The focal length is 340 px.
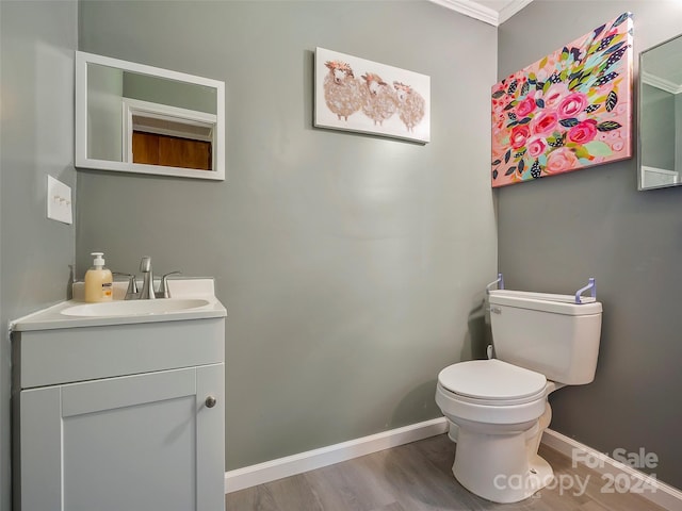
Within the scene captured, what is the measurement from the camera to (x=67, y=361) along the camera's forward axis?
0.82 m

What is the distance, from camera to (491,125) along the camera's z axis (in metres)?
1.98

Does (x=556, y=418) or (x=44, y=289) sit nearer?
(x=44, y=289)

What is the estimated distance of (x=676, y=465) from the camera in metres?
1.27

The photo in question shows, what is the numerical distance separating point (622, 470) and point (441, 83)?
2.00 m

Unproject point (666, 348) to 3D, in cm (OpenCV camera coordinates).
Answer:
(126, 36, 130)

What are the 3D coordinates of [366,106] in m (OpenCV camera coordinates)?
(0.12, -0.72, 1.62)

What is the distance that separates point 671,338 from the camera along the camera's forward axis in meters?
1.29

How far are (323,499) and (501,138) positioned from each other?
78.9 inches

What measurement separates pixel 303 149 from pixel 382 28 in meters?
0.78

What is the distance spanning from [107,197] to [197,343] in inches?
27.7

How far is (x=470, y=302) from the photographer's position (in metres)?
1.94

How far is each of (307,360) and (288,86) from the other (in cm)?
124

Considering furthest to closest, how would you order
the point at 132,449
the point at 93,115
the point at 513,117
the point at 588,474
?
the point at 513,117, the point at 588,474, the point at 93,115, the point at 132,449

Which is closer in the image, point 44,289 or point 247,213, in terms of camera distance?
point 44,289

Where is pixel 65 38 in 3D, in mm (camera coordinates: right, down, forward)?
(-903, -710, 1100)

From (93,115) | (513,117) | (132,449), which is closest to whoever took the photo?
(132,449)

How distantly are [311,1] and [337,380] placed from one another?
177 cm

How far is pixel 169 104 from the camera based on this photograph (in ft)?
4.28

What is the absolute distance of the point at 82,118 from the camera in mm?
1182

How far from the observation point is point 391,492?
1396mm

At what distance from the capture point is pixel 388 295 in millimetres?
1726
